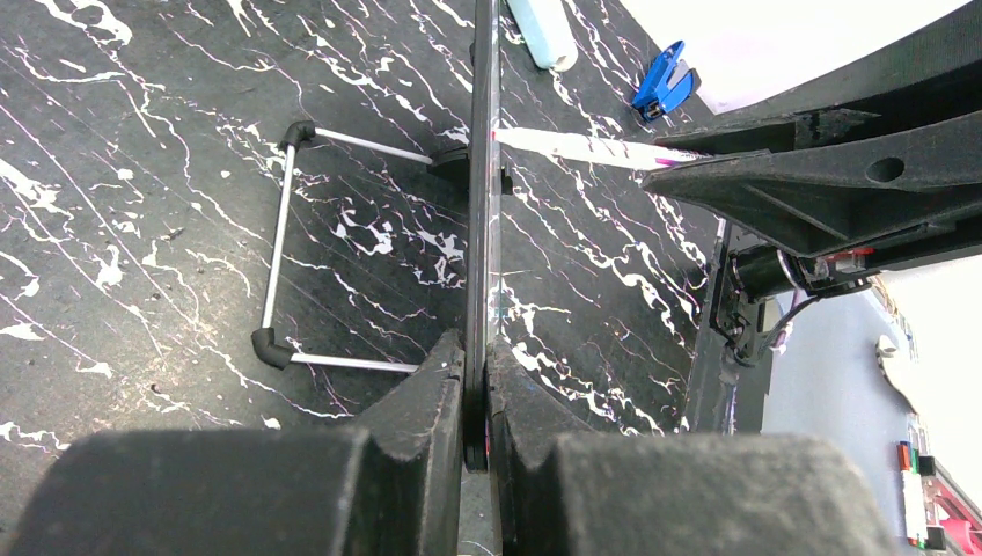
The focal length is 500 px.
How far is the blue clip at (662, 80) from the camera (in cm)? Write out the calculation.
Physical size ≈ 5.6 cm
Edges: (650, 68), (683, 101)
Apparent size = √((683 - 650)² + (101 - 68)²) = 47 px
Depth = focal length × physical size / apparent size = 500 × 5.6 / 47 = 59.6 cm
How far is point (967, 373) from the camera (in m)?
0.90
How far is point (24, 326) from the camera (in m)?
0.22
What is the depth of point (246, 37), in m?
0.32
